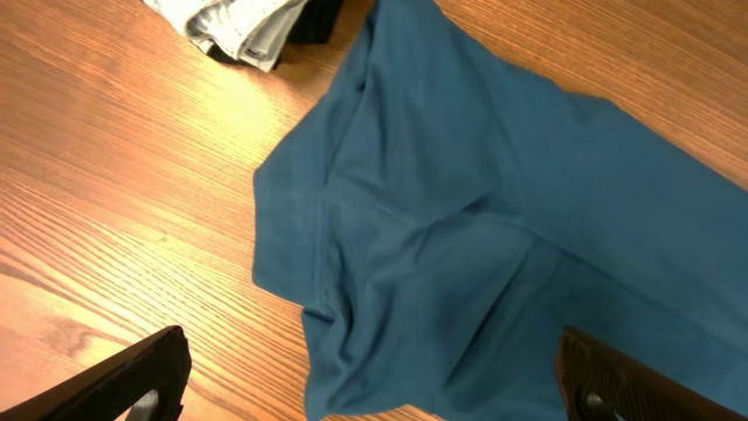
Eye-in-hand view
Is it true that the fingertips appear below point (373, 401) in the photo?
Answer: No
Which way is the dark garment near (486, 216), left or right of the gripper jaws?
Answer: Right
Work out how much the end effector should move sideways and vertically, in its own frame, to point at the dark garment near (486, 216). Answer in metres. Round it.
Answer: Right: 0.11 metres; down: 0.09 metres
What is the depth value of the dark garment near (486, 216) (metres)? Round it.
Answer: 0.36 metres
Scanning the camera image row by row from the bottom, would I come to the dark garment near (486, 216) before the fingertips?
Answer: No
